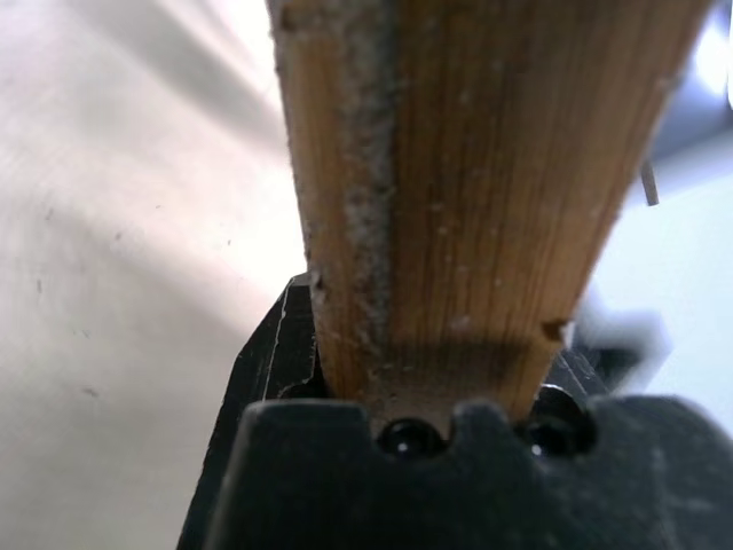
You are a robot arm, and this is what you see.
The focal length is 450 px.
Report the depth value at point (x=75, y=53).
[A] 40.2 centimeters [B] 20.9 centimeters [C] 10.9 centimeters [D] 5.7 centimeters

B

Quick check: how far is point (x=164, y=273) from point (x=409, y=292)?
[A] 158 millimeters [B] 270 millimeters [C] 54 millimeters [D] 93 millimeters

A

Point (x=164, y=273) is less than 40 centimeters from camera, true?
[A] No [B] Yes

B

